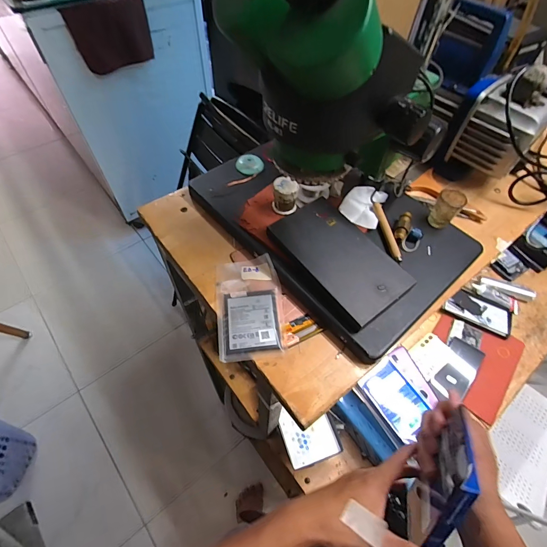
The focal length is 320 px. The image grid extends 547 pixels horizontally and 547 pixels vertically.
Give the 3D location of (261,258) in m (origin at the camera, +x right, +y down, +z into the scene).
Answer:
(-0.015, -0.019, 0.431)

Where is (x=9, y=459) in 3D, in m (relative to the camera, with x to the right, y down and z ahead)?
(-0.906, 0.642, 1.121)

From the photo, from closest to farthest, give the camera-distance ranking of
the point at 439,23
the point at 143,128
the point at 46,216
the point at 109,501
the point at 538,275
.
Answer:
1. the point at 439,23
2. the point at 538,275
3. the point at 109,501
4. the point at 143,128
5. the point at 46,216

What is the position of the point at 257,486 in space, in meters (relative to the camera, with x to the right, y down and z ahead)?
(-0.056, 0.783, 1.179)

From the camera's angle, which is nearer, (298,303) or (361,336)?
(361,336)

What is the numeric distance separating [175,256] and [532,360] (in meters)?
0.845

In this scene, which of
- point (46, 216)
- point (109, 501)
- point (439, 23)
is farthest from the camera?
point (46, 216)

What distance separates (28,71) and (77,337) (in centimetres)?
146.4

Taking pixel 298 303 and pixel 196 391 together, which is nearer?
pixel 298 303

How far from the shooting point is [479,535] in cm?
32.4

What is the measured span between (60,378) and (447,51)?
1.684 metres

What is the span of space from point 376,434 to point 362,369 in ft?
1.062

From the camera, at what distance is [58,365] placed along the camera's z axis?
1.433 m

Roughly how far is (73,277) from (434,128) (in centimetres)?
175.4

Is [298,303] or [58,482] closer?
[298,303]

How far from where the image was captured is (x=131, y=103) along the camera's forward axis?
1.308 meters

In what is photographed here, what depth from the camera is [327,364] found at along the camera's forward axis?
0.374 metres

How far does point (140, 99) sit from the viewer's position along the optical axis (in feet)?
4.293

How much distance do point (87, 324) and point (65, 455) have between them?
548mm

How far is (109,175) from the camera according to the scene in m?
1.460

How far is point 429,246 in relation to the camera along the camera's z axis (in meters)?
0.444

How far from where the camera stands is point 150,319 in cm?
159.0

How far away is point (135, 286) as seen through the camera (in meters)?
1.685
